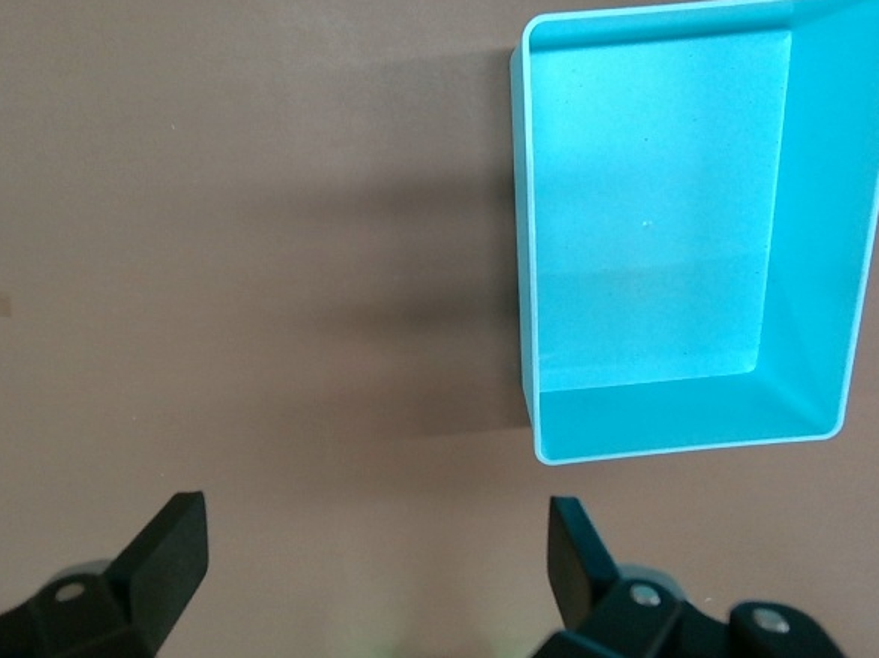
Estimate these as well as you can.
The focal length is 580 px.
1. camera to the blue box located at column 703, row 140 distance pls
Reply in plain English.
Looking through the camera, the blue box located at column 703, row 140 is about 48cm away.
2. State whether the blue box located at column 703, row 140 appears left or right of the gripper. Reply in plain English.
To center on the blue box located at column 703, row 140, the arm must translate right.
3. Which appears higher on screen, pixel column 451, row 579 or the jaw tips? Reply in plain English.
In the picture, the jaw tips appear higher than pixel column 451, row 579.
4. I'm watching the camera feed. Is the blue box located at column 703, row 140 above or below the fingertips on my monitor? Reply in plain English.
The blue box located at column 703, row 140 appears above the fingertips in the photo.
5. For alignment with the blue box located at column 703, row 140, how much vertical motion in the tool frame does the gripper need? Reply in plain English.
Looking through the wrist camera, the vertical separation between the gripper's forward line and the blue box located at column 703, row 140 is 15cm up.
